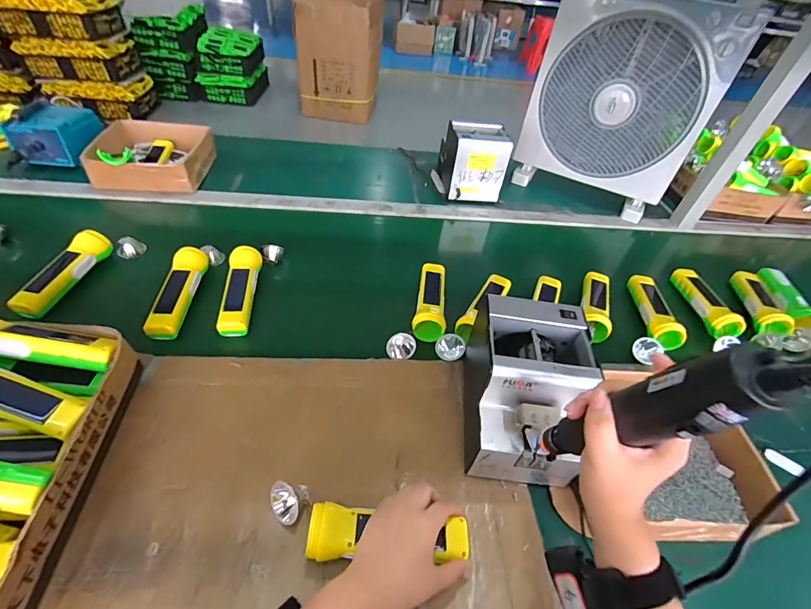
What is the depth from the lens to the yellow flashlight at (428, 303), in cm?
66.7
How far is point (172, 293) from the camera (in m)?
0.60
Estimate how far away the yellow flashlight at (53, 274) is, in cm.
61.8
